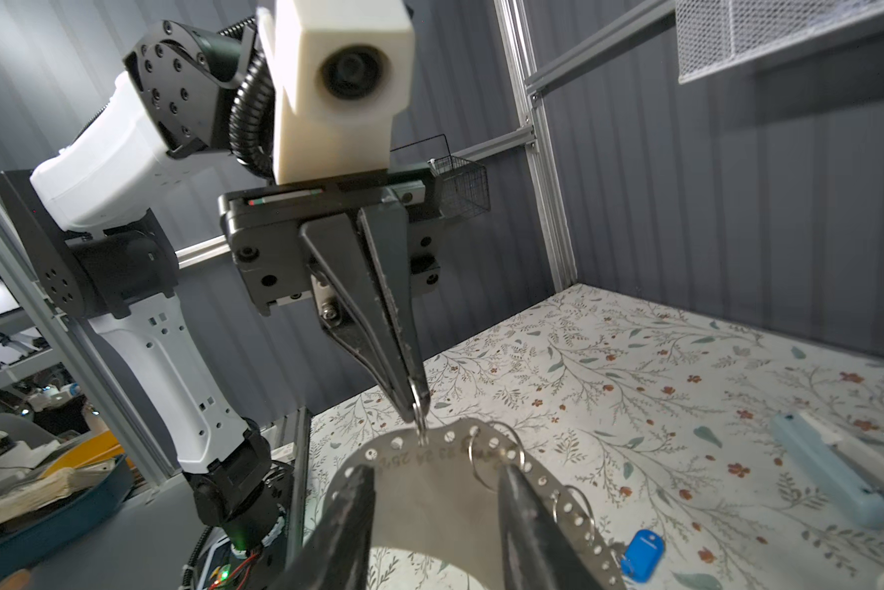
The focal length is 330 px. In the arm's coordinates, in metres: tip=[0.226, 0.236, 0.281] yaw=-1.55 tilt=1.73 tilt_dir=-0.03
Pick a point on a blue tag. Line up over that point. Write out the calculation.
Blue tag: pixel (644, 551)
Going straight down, the gripper lands: below the picture
Error right in the picture ≈ 0.120 m
Error up in the picture ≈ 0.146 m
Picture right, in the arm's axes = (cos(yaw), sin(yaw)) = (cos(-1.55), sin(-1.55)) = (0.021, -1.000)
Picture up, in the arm's axes = (-sin(yaw), cos(yaw)) = (1.000, 0.021)
Move = error right × picture right + error up × picture up = 0.120 × (0.021, -1.000) + 0.146 × (1.000, 0.021) = (0.149, -0.117) m
Target = tip + move = (0.226, 0.236) + (0.149, -0.117) = (0.375, 0.119) m
Distance to move = √(0.149² + (-0.117)²) = 0.189 m
Lined up to begin with (within 0.02 m)? 0.189 ≥ 0.02, so no
